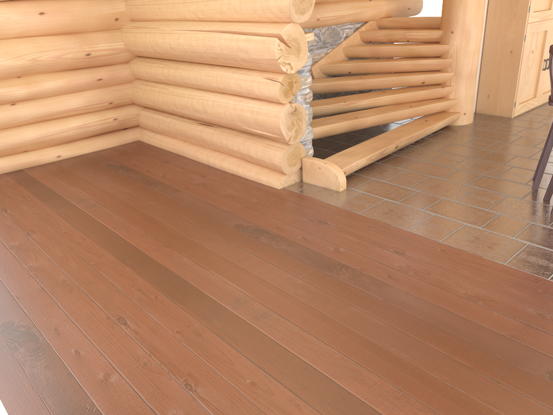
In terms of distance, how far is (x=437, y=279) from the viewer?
3361 mm

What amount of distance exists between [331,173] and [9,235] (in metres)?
3.10

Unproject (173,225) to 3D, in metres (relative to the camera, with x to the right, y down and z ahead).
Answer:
(-0.95, 0.16, 4.39)

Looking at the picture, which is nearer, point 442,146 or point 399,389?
point 399,389

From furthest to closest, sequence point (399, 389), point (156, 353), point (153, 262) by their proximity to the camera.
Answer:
point (153, 262), point (156, 353), point (399, 389)

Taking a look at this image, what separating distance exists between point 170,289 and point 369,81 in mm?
4359

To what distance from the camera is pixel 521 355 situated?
2633 mm

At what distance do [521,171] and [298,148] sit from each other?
2.42 m

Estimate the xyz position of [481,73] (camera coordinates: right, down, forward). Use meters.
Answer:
(3.12, -2.04, 7.30)

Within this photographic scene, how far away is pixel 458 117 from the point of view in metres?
6.84

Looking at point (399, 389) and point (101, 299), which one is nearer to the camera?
point (399, 389)

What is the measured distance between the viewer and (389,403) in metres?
2.38

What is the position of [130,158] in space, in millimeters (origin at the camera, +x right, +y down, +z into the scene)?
(-1927, -654, 6341)

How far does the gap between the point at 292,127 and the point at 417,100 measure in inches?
106

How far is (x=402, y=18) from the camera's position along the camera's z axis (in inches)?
278

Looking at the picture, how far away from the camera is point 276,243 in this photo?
13.0 feet

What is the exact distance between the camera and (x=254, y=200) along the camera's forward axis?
189 inches

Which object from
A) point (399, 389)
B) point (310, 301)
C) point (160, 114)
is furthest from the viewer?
point (160, 114)

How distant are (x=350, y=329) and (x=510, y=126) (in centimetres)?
515

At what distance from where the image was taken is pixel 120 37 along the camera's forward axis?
652cm

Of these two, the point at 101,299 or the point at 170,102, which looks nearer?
the point at 101,299

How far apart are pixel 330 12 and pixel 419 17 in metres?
1.49
